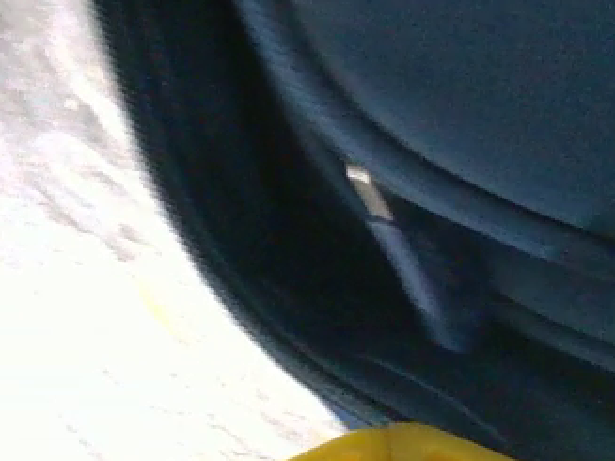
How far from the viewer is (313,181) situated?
0.151 metres

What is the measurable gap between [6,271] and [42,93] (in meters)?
0.058

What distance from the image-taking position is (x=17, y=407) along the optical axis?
9.58 inches

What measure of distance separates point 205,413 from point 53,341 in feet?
0.170

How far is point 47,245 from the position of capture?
217mm

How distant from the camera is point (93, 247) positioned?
0.211 m

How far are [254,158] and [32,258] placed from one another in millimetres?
100

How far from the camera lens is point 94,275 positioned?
214mm

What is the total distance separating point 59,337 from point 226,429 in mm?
57

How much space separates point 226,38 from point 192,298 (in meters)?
0.082

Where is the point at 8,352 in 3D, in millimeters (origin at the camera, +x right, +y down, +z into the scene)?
(-91, 37, 237)

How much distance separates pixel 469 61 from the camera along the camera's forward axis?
0.378 feet

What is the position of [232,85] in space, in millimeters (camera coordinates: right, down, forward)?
(-15, -29, 148)

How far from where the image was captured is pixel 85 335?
223 mm

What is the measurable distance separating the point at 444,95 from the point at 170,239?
0.104 meters

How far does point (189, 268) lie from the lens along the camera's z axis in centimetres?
20.1

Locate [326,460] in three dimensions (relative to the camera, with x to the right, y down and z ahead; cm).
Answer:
(0.2, 2.5, 8.4)

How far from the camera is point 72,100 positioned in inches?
7.79
